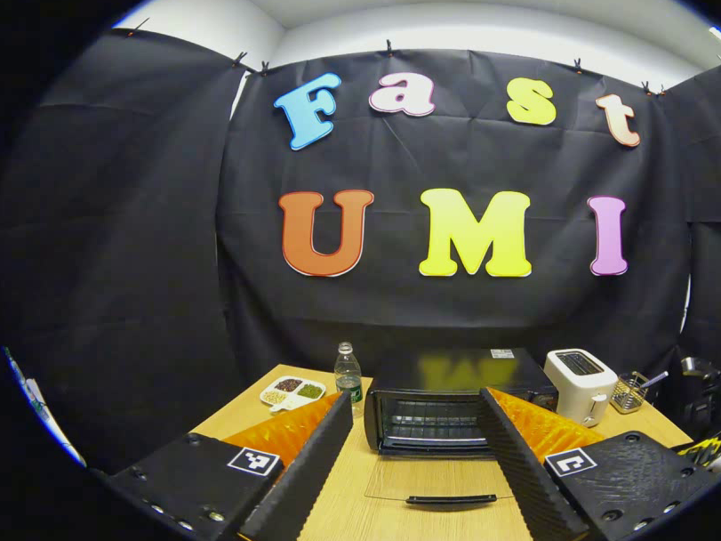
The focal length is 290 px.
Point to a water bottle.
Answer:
(346, 373)

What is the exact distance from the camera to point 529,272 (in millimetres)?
743

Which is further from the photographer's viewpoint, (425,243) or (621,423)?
(425,243)

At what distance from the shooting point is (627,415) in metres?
0.364

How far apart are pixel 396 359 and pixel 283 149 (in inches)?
34.47

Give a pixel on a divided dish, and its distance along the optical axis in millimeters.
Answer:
(292, 389), 706 millimeters

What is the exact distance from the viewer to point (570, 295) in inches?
27.43

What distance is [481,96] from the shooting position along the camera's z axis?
30.21 inches

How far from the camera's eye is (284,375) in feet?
2.736

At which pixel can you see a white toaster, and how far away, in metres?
(582,382), 0.395 metres

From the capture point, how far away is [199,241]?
867mm

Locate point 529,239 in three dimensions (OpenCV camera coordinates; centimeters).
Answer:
(50.5, -10.9, 74.4)

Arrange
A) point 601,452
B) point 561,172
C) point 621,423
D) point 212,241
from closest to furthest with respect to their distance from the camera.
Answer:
point 601,452 → point 621,423 → point 561,172 → point 212,241

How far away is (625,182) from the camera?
24.12 inches

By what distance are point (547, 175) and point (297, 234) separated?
849mm

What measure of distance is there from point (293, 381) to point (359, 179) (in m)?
0.725

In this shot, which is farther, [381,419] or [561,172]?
[561,172]

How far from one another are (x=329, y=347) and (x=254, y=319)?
310 millimetres

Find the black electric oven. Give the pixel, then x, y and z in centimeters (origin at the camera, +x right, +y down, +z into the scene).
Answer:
(443, 399), at (12.4, 23.8, 40.2)

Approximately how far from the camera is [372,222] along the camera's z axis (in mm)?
869

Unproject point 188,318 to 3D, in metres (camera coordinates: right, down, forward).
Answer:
(-0.600, 0.176, 0.830)
